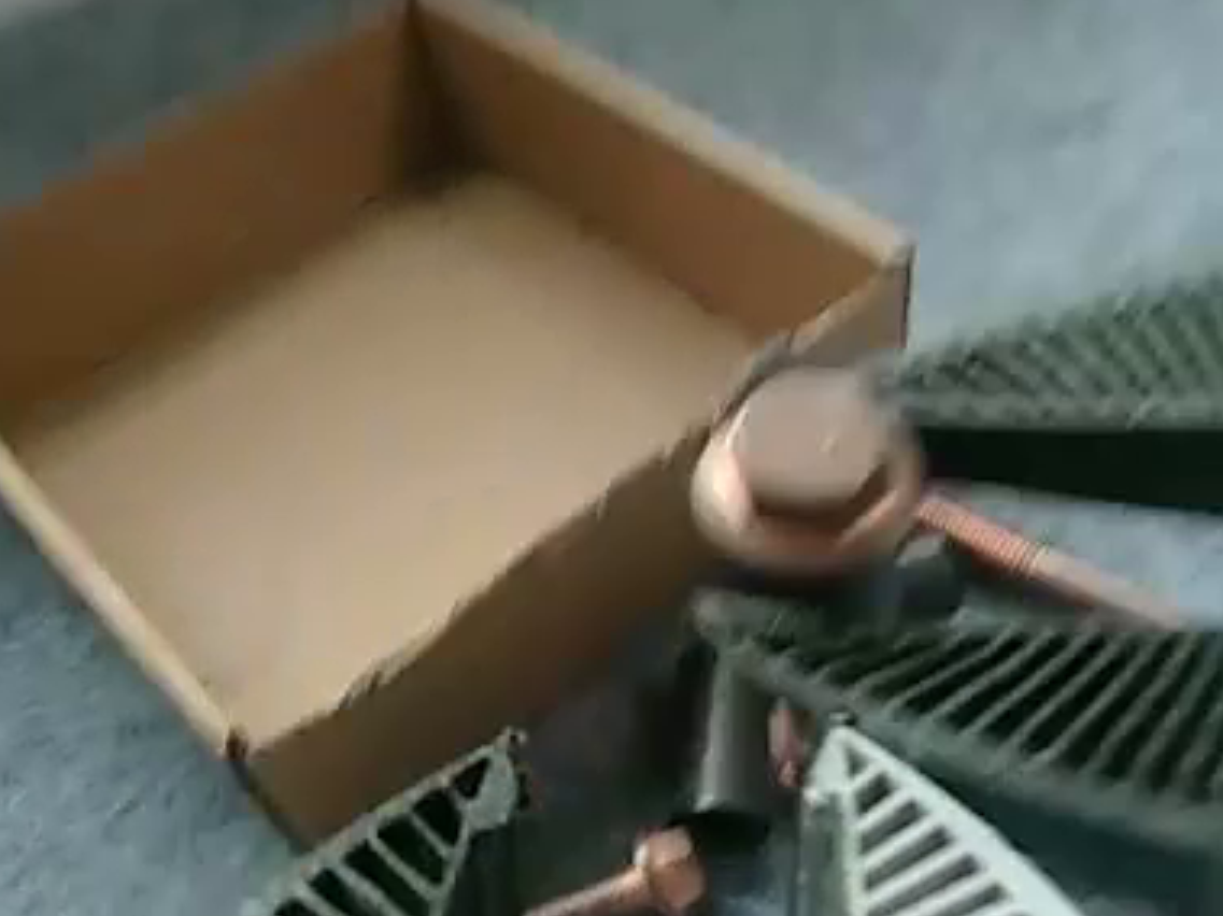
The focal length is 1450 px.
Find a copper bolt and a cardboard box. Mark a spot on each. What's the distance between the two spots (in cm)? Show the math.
Copper bolt: at (663, 885), depth ≈ 23.2 cm
Cardboard box: at (340, 378), depth ≈ 32.1 cm
Difference in the image plane ≈ 11.4 cm
Depth difference = 32.1 − 23.2 = 8.9 cm
Distance = √(difference in the image plane² + depth difference²) = √(11.4² + 8.9²) = 14.5 cm
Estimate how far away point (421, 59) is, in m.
0.355
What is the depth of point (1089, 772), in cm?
11.1
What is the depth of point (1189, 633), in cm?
11.5
